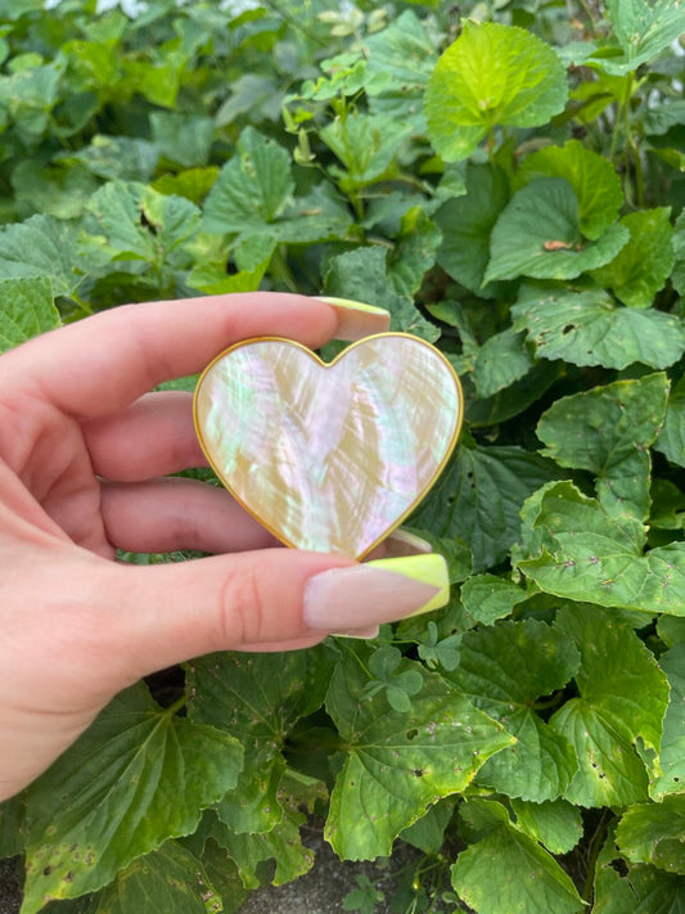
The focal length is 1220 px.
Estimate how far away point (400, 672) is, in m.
0.32
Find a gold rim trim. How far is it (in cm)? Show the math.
Pixel: (327, 367)
Opposite edges: (193, 418), (460, 426)
Size in pixels = √((460 - 193)² + (426 - 418)²) = 267 px
Actual size ≈ 6.3 cm
Distance from the camera = focal length × actual size / size in pixels = 1220 × 6.3 / 267 = 28.8 cm
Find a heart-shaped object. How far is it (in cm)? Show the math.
Pixel: (328, 436)
Opposite edges: (199, 439), (456, 433)
Size in pixels = √((456 - 199)² + (439 - 433)²) = 257 px
Actual size ≈ 5.9 cm
Distance from the camera = focal length × actual size / size in pixels = 1220 × 5.9 / 257 = 28.0 cm
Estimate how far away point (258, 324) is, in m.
0.30
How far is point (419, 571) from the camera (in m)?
0.24
